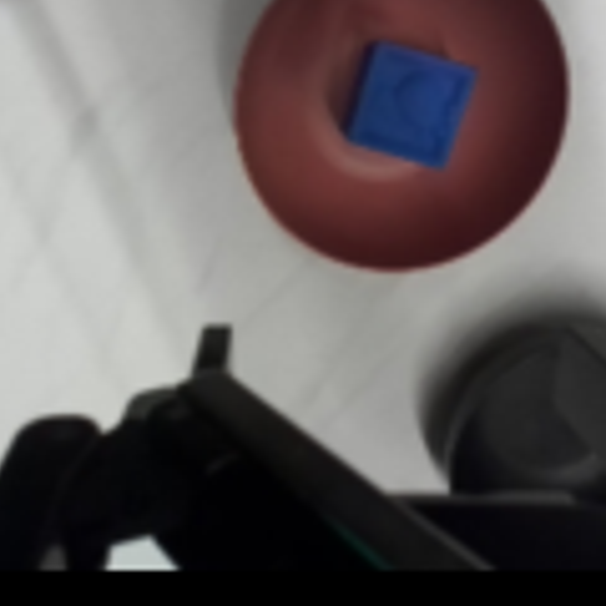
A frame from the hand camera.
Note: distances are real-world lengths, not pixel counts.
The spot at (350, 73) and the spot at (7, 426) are 34.7 cm apart.
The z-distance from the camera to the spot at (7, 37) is 35.5 cm.
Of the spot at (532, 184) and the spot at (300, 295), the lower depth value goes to the spot at (532, 184).
